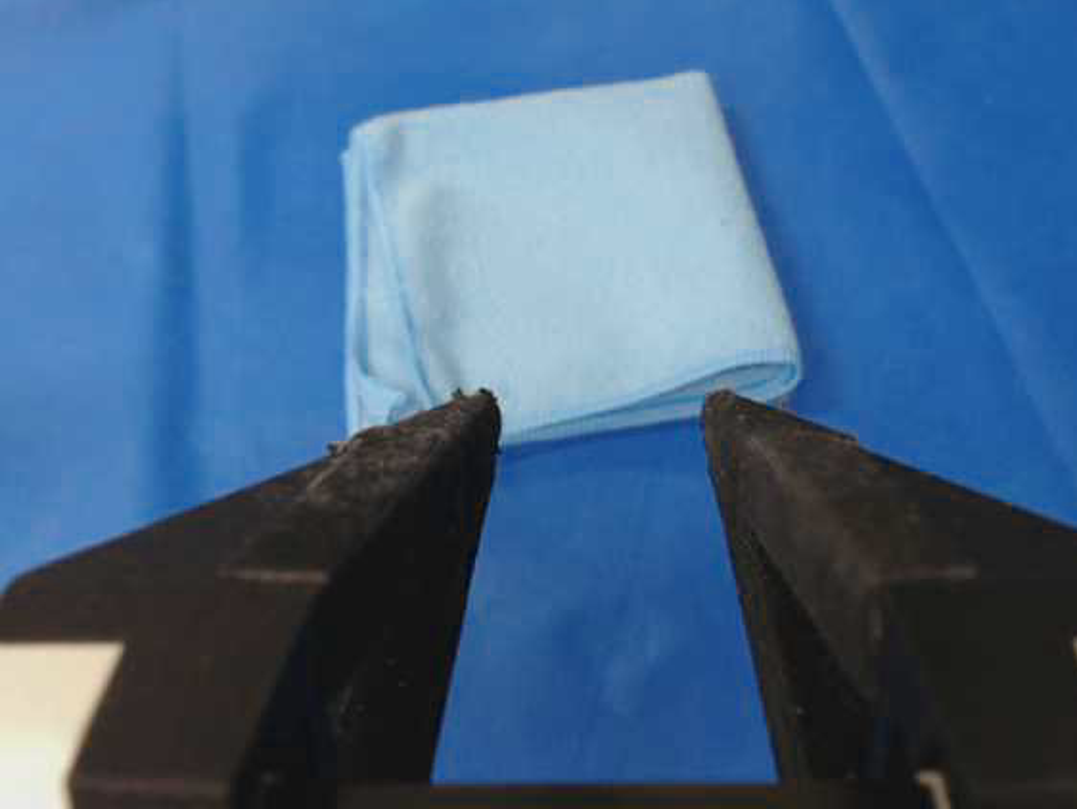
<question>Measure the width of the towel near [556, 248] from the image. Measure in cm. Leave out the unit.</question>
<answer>14.8</answer>
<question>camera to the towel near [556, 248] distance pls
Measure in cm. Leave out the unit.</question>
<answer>44.2</answer>
